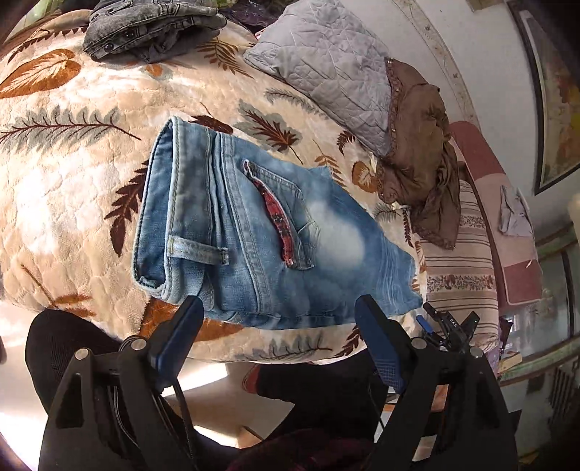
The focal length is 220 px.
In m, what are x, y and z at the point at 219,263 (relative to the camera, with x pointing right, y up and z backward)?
(-0.053, -0.021, -0.161)

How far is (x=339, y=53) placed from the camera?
1.414ft

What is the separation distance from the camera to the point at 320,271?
30.0 centimetres

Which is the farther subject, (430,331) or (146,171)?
(430,331)

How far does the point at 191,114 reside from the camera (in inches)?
9.56

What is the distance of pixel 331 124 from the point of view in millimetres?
546

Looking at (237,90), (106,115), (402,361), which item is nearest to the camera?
(402,361)

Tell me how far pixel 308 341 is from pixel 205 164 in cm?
24.9

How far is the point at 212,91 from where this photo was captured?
28.9 cm

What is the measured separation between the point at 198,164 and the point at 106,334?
17.7 cm

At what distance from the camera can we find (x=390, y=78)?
0.51m

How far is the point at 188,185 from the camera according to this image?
0.15 metres

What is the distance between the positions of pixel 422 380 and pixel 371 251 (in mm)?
362

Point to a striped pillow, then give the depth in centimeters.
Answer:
(461, 260), 64.3 centimeters

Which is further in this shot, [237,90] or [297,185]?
[237,90]

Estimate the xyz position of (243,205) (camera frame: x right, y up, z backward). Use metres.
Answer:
(-0.040, 0.026, -0.188)

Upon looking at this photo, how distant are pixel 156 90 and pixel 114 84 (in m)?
0.06

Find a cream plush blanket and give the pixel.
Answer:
[71, 201]

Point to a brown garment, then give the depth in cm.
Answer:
(417, 158), 54.8 cm

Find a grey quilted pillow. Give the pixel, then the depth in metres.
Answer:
(326, 67), 0.428 metres

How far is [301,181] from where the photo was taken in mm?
294
